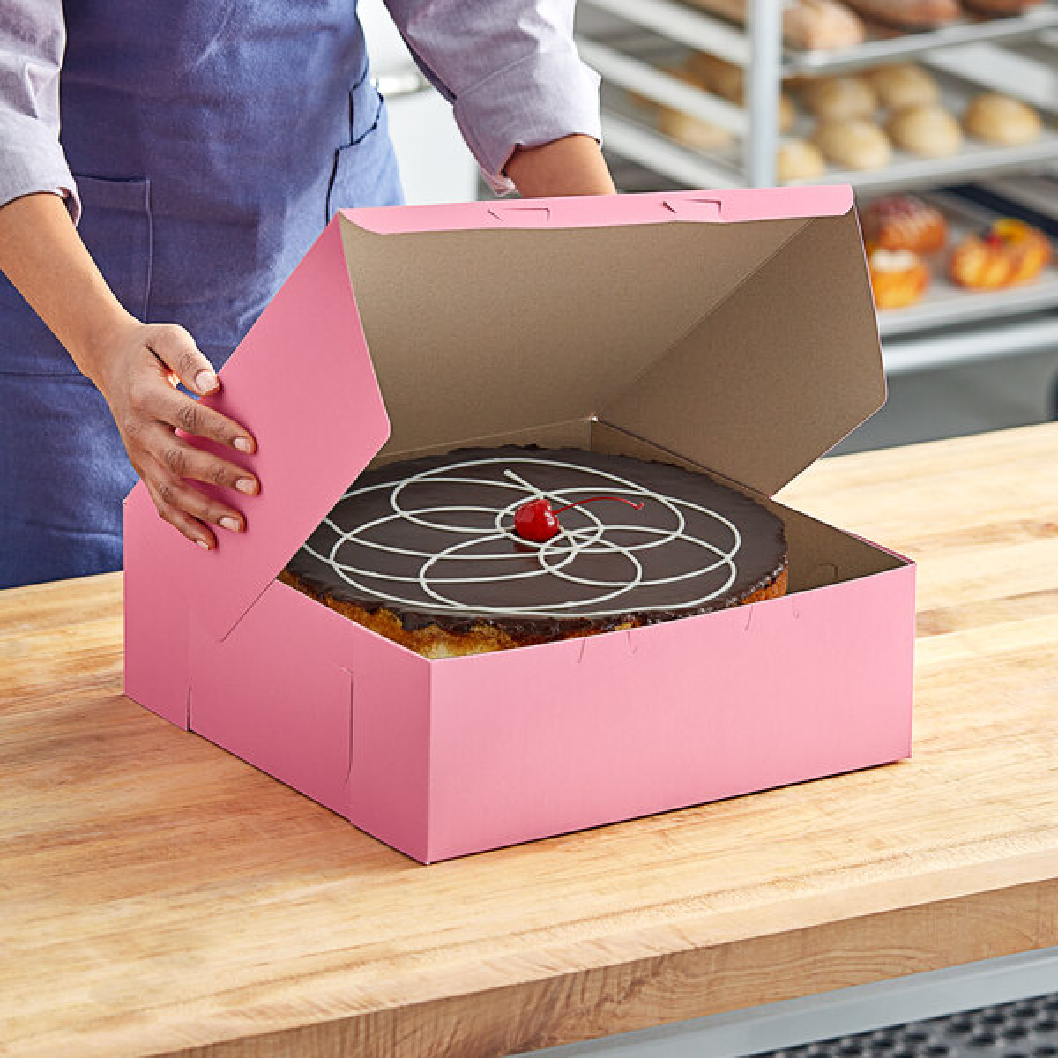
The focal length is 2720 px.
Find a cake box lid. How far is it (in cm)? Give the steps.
Location: (542, 350)
Edges: (129, 498), (864, 275)
Span in the image = √((864 - 129)² + (498 - 275)²) = 768 px
Physical span ≈ 41.5 cm
Distance = focal length × physical span / span in the image = 2720 × 41.5 / 768 = 147.0 cm
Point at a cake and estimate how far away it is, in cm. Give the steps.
Location: (535, 549)
Edges: (288, 563), (785, 538)
Span in the image = √((785 - 288)² + (563 - 538)²) = 498 px
Physical span ≈ 25.8 cm
Distance = focal length × physical span / span in the image = 2720 × 25.8 / 498 = 140.9 cm
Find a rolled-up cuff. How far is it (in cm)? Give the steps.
Location: (528, 110)
Edges: (468, 143), (595, 73)
Span in the image = √((595 - 468)² + (143 - 73)²) = 145 px
Physical span ≈ 9.5 cm
Distance = focal length × physical span / span in the image = 2720 × 9.5 / 145 = 178.2 cm
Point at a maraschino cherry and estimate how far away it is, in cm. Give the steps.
Location: (547, 517)
Edges: (515, 526), (640, 503)
Span in the image = √((640 - 515)² + (526 - 503)²) = 127 px
Physical span ≈ 6.6 cm
Distance = focal length × physical span / span in the image = 2720 × 6.6 / 127 = 141.4 cm
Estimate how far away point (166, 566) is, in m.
1.430
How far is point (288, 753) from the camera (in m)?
1.367
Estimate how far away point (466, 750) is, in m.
1.280
